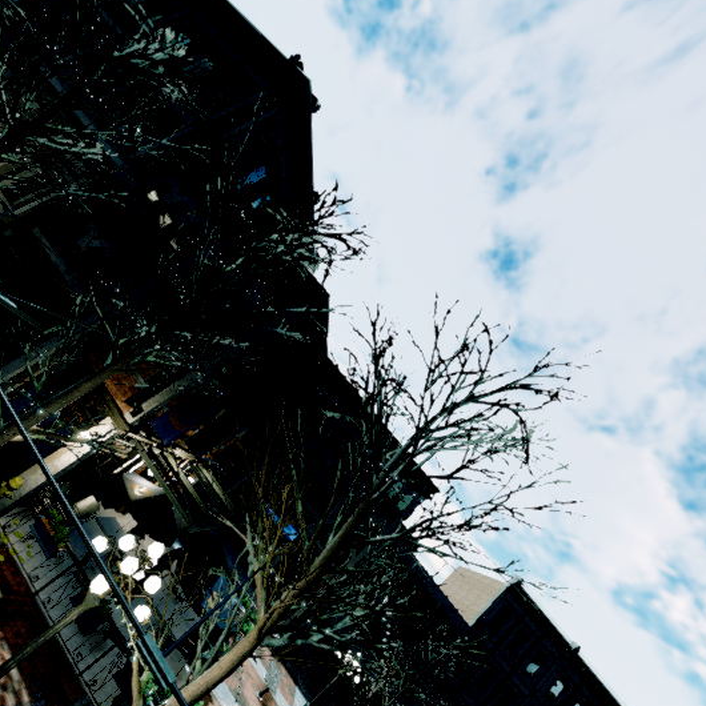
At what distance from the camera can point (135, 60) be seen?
10.1 meters

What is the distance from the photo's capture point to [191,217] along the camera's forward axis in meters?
13.5

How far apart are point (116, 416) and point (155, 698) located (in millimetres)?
6250

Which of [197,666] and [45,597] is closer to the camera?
[197,666]

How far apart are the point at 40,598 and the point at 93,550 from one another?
10.3 m

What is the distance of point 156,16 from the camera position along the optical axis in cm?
1667

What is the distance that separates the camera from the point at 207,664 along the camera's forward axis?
269 inches

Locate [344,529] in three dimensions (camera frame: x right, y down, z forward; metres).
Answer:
(-0.13, 2.78, 6.71)

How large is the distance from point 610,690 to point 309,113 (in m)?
36.5

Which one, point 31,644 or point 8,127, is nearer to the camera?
point 31,644

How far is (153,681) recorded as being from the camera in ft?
31.4

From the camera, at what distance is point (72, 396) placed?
8.35 meters

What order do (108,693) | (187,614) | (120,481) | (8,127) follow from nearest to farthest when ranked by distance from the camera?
1. (8,127)
2. (108,693)
3. (120,481)
4. (187,614)

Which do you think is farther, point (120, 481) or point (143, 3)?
point (143, 3)

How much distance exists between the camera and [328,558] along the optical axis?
21.5ft

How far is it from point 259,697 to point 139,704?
13051mm

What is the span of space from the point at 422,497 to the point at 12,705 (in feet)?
72.7

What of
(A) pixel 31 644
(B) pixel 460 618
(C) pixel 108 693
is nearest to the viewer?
(A) pixel 31 644

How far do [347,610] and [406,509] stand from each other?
20824 mm

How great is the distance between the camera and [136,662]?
6362 mm

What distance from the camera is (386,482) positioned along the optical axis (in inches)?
277

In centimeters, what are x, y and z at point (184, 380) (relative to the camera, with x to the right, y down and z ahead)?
(-451, 73, 1151)

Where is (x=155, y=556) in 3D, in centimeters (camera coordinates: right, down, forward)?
(-311, 320, 677)
